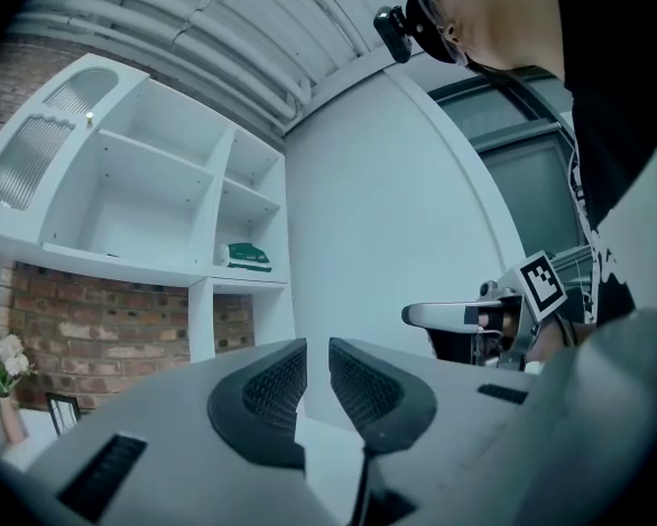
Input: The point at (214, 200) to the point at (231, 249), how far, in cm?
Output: 15.8 cm
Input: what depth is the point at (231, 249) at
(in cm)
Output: 47.0 cm
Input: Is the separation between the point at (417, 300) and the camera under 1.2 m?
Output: yes
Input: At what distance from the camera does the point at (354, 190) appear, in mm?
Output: 872 mm
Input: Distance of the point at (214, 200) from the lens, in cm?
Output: 42.2 cm
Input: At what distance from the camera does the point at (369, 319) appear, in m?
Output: 0.738 m
